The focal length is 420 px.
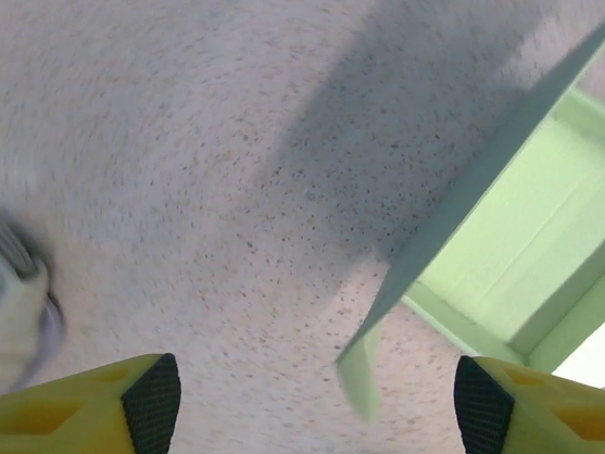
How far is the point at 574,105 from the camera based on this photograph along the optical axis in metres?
0.250

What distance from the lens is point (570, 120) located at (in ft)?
0.861

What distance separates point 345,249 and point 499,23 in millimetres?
185

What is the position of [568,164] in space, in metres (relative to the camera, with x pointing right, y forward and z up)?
(0.170, 0.264, 0.040)

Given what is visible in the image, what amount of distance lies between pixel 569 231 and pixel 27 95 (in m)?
0.481

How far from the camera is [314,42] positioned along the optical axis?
31.5cm

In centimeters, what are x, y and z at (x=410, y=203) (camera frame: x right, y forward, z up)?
(7.6, 29.9, 1.7)

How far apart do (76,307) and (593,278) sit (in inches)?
16.83

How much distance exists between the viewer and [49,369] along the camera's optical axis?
42.2 cm

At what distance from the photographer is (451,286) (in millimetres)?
292

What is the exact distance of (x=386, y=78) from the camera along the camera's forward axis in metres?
0.299

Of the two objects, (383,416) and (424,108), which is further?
(383,416)

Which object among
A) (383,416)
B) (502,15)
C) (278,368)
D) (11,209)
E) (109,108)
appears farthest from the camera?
(11,209)

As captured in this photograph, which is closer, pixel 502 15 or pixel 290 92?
pixel 502 15

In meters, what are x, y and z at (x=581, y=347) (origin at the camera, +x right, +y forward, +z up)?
(0.159, 0.237, -0.068)

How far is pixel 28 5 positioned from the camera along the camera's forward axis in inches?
15.93

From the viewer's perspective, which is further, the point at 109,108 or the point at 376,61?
the point at 109,108

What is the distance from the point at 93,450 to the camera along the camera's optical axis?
6.3 centimetres

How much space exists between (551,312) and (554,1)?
0.200 metres

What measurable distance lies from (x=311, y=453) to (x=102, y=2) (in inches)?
16.73

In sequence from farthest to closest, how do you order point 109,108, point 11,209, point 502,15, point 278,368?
point 11,209, point 109,108, point 278,368, point 502,15

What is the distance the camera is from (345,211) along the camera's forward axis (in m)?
0.314

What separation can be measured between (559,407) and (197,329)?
32.8 centimetres
